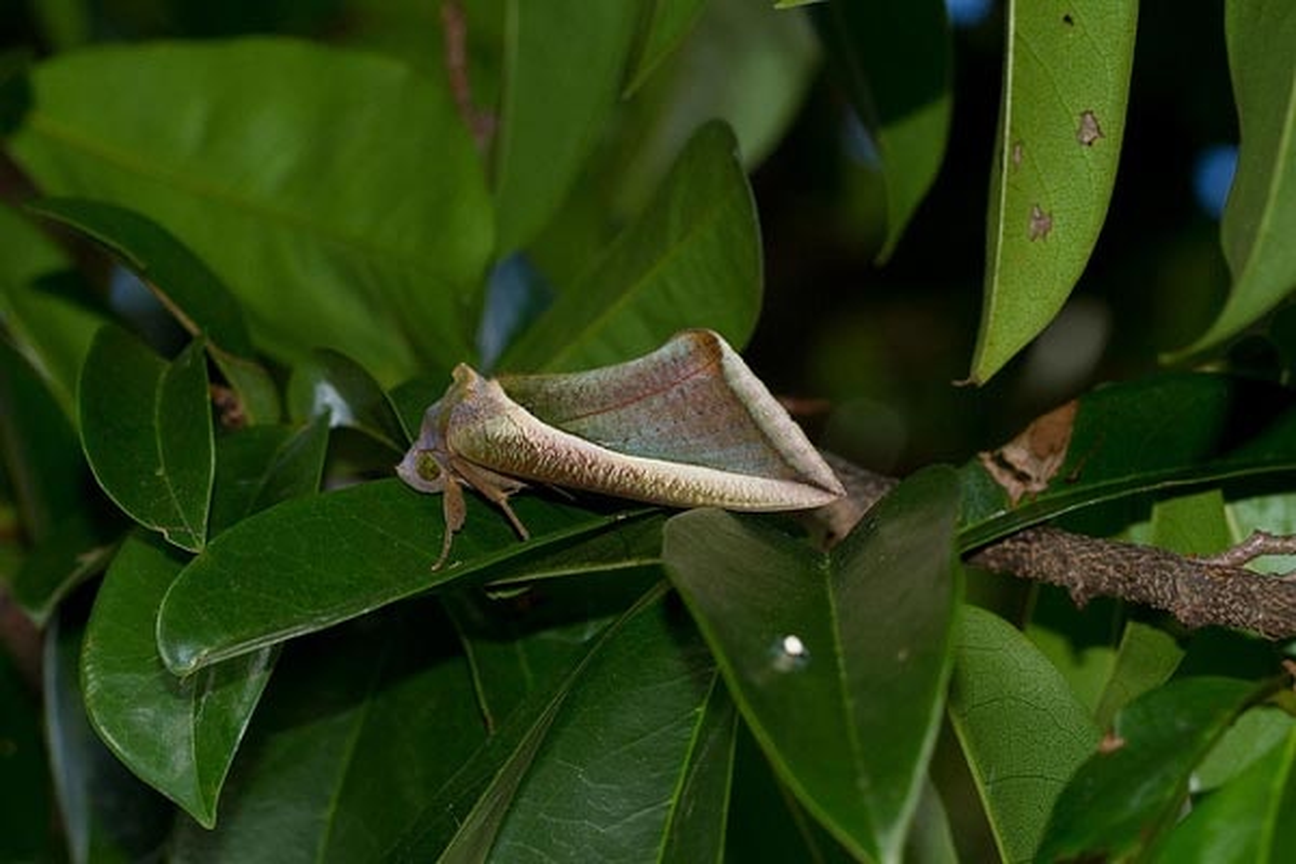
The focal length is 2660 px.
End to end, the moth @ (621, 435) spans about 4 cm.
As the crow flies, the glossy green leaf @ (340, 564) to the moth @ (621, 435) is 4 cm.
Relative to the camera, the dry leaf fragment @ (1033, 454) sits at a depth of 33 cm.
